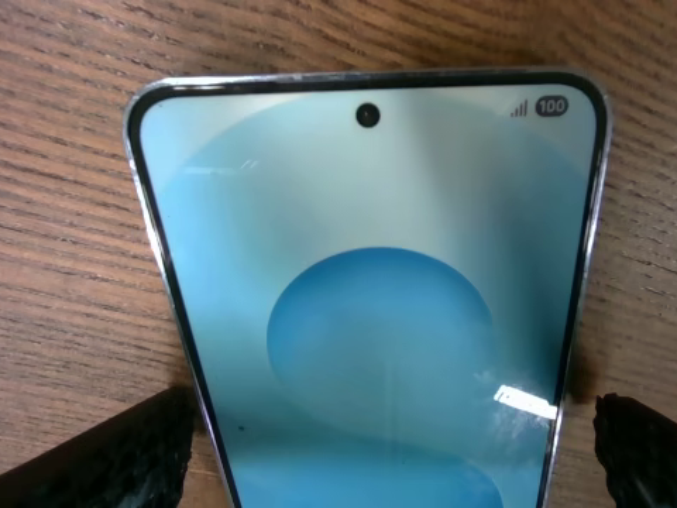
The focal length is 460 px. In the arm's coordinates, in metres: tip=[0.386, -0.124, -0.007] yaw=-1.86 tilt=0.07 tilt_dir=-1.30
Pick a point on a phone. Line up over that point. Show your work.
Phone: pixel (373, 325)
Where the gripper would land: (398, 417)
Offset right in the image ≈ -0.005 m
Offset up in the image ≈ 0.025 m
Image right, in the arm's axes = (cos(yaw), sin(yaw)) = (cos(-1.86), sin(-1.86)) = (-0.285, -0.958)
Image up, in the arm's axes = (-sin(yaw), cos(yaw)) = (0.958, -0.285)
Move = offset right × image right + offset up × image up = -0.005 × (-0.285, -0.958) + 0.025 × (0.958, -0.285) = (0.025, -0.002) m
Goal = tip + move = (0.386, -0.124) + (0.025, -0.002) = (0.411, -0.126) m
Length of the move = √(0.025² + (-0.002)²) = 0.025 m
Already lined up (within 0.02 m)? 0.025 ≥ 0.02, so no
